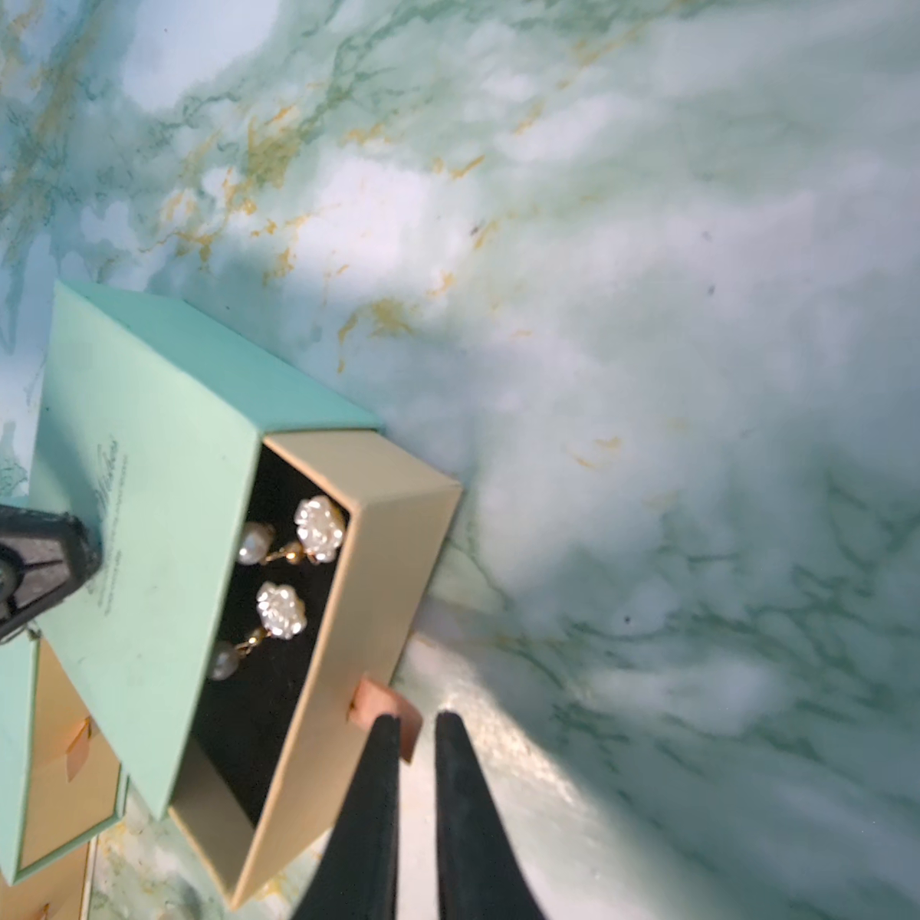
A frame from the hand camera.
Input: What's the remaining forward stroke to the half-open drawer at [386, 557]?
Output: That'd be 0.012m.
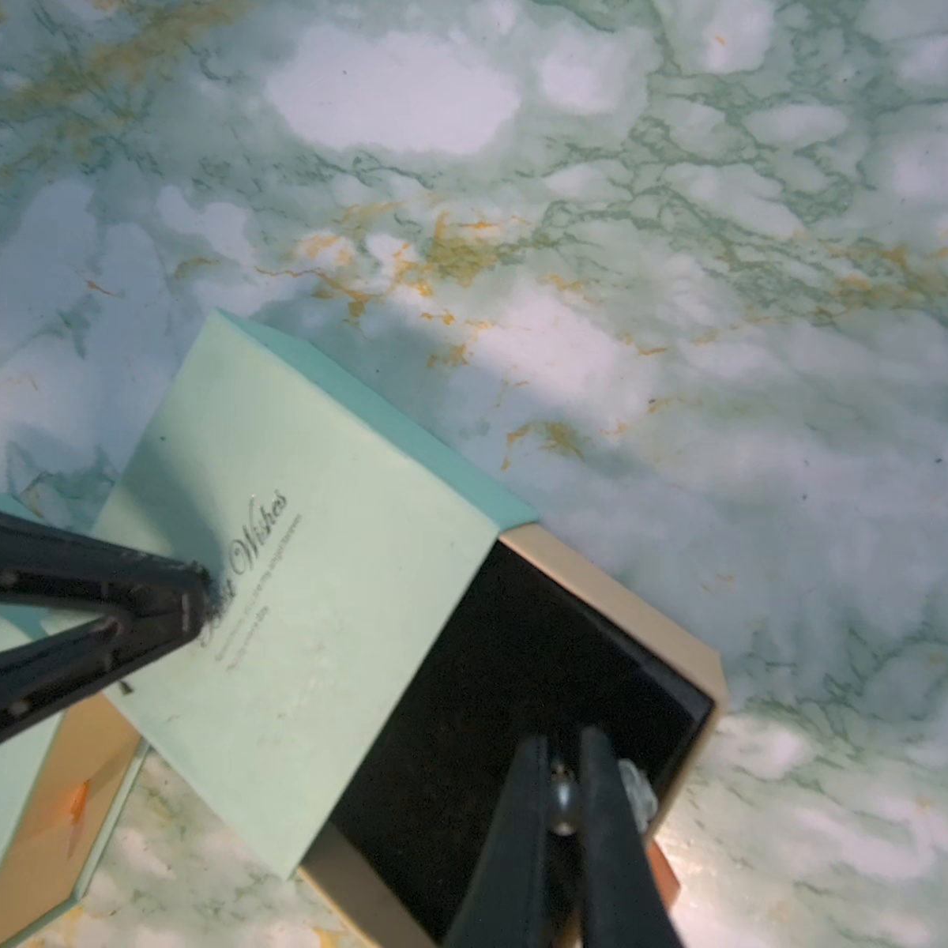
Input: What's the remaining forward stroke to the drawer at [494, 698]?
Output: That'd be 0.017m.
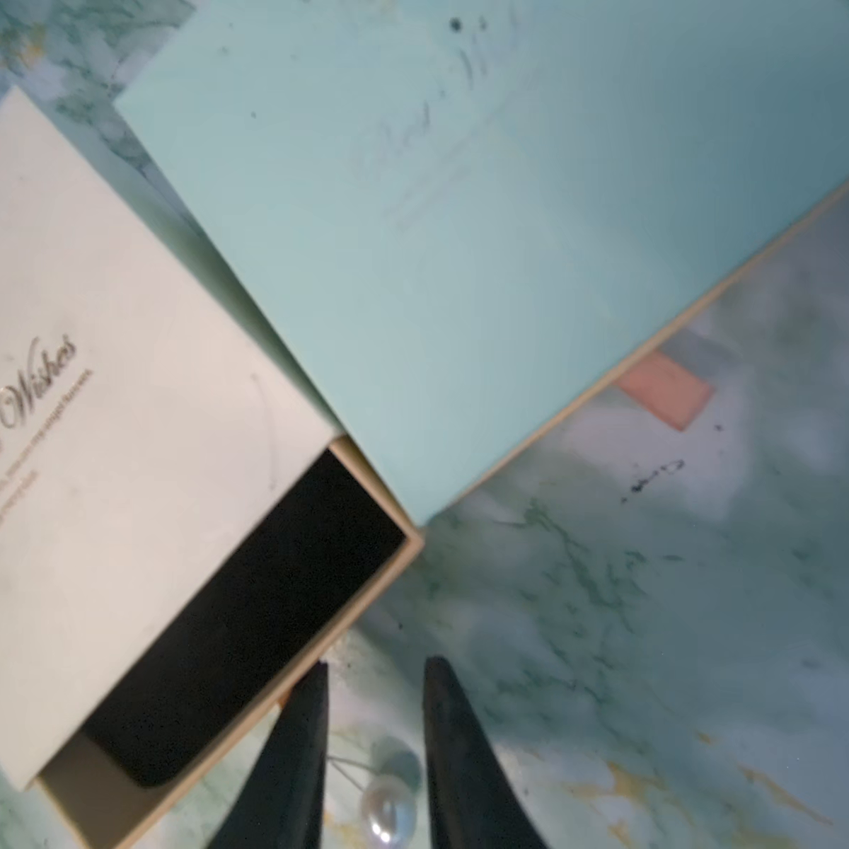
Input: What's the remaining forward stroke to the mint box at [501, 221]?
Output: That'd be 0.020m.
